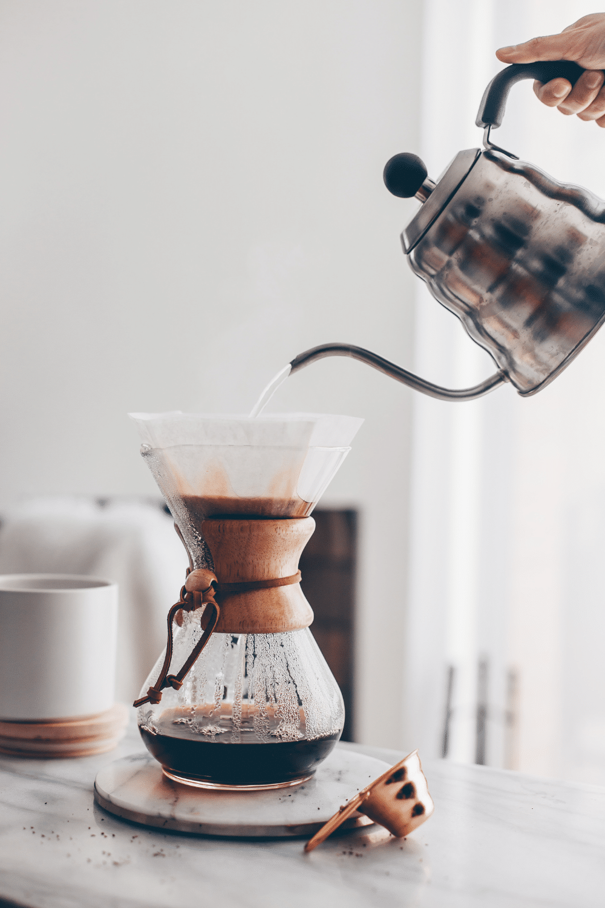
[INFO] the marble serving board at <236, 808> actual length (cm): 17.2
[INFO] physical length of the kettle lid at <439, 197> (cm): 7.9
[INFO] approx. length of the glass carafe at <254, 597> (cm): 22.6
